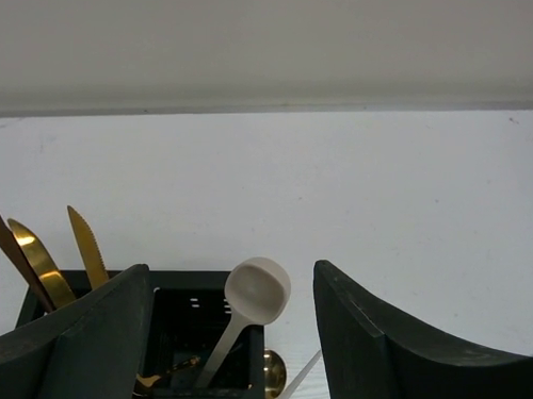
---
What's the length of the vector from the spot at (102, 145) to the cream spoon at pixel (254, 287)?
39.7 centimetres
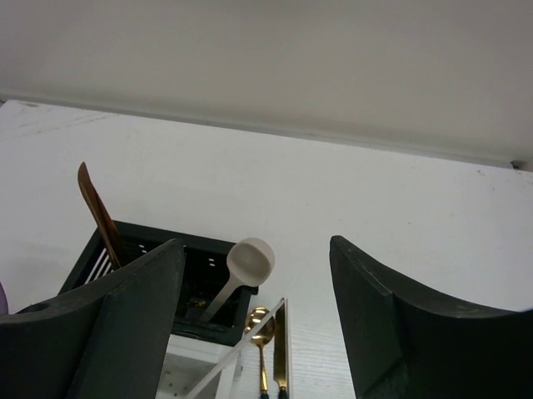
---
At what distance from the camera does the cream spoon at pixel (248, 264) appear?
32.2 centimetres
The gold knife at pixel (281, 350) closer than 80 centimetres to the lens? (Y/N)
Y
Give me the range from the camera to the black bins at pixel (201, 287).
42.7 centimetres
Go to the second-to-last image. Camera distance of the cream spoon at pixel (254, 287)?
29.3 centimetres
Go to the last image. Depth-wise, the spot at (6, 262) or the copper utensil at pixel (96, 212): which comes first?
The copper utensil at pixel (96, 212)
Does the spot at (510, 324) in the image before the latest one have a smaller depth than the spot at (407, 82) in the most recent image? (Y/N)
Y
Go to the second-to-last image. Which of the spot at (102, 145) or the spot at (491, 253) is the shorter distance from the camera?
The spot at (491, 253)
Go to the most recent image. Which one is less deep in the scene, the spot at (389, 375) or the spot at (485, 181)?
The spot at (389, 375)
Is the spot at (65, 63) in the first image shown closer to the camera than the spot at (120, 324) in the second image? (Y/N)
N
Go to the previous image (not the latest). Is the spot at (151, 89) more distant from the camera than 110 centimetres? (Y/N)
N
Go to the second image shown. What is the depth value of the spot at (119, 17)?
55.0 centimetres
